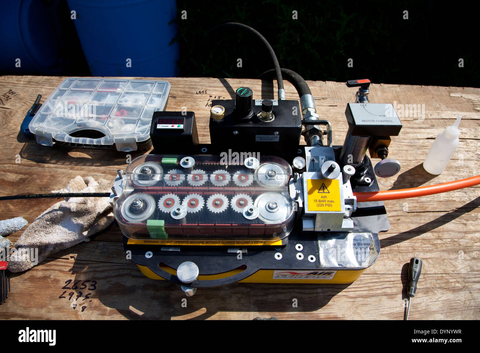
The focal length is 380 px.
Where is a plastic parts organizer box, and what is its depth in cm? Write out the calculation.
Location: (100, 113)
Edges: (29, 124), (165, 103)
Size in pixels = √((165 − 29)² + (124 − 103)²) = 138 px
Real size ≈ 30.4 cm
Depth = focal length × real size / size in pixels = 380 × 30.4 / 138 = 83.7 cm
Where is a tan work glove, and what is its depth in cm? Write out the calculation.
Location: (64, 223)
Edges: (8, 268), (112, 184)
Size in pixels = √((112 − 8)² + (268 − 184)²) = 134 px
Real size ≈ 23.5 cm
Depth = focal length × real size / size in pixels = 380 × 23.5 / 134 = 66.6 cm
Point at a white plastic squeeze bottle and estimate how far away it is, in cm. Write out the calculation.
Location: (442, 148)
Edges: (429, 172), (461, 116)
Size in pixels = √((461 − 429)² + (172 − 116)²) = 64 px
Real size ≈ 12.8 cm
Depth = focal length × real size / size in pixels = 380 × 12.8 / 64 = 76.0 cm
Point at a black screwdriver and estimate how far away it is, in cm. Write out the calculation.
Location: (412, 279)
Edges: (406, 319), (416, 256)
Size in pixels = √((416 − 406)² + (319 − 256)²) = 64 px
Real size ≈ 10.7 cm
Depth = focal length × real size / size in pixels = 380 × 10.7 / 64 = 63.5 cm
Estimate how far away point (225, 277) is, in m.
0.61
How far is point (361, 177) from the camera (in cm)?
66.7
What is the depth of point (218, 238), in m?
0.61
